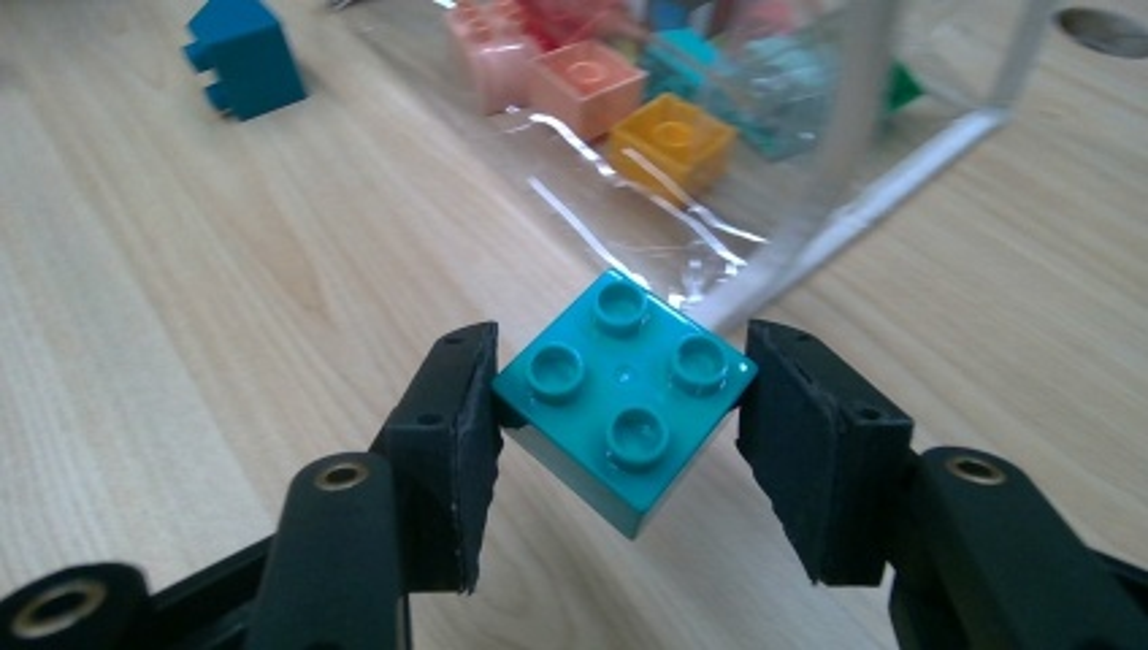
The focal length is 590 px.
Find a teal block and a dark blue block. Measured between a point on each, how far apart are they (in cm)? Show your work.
Teal block: at (624, 385), depth: about 9.0 cm
Dark blue block: at (242, 47), depth: about 20.9 cm
Offset in the image plane: about 16.6 cm
Depth offset = 20.9 - 9.0 = 11.9 cm
Distance = sqrt(offset in the image plane^2 + depth offset^2) = sqrt(16.6^2 + 11.9^2) = 20.4 cm
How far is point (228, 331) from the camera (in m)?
0.17
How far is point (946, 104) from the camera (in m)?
0.26
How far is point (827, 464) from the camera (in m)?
0.07
